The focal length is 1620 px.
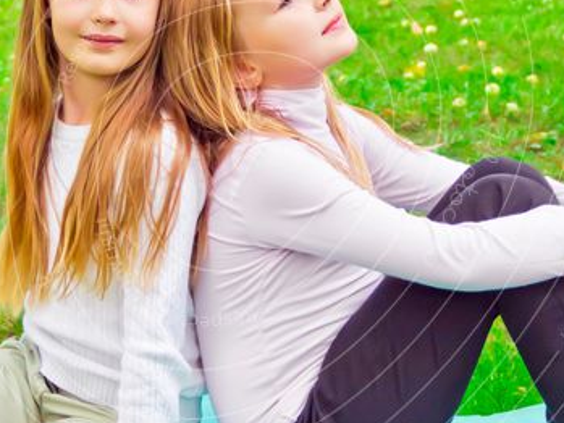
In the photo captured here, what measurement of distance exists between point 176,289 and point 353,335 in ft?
0.88

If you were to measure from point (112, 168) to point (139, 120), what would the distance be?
0.27 ft

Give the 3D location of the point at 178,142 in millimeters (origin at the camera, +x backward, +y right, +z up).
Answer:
(-2333, -149, 99)

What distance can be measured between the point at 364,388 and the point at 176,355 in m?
0.28

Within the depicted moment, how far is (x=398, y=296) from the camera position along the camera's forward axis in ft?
7.67

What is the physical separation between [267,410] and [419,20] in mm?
2705

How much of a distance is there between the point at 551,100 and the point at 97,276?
2277 mm

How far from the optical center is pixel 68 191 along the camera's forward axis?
243 centimetres

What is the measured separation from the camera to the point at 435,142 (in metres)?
4.13

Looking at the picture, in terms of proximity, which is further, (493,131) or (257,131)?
(493,131)

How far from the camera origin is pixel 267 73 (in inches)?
94.7

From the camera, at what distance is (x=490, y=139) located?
13.5 feet

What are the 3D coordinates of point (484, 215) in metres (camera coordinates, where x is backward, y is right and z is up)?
(-2.40, 0.30, -0.01)

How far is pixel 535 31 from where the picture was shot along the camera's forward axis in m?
4.94

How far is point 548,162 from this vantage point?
4.00 m

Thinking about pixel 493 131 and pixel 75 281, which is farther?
pixel 493 131

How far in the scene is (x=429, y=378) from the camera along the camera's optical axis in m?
2.32

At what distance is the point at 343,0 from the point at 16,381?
9.04 ft

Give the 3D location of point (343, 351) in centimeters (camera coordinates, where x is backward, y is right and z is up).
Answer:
(-238, 9, -20)

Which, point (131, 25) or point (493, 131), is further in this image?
point (493, 131)

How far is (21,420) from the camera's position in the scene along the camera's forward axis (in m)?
2.52
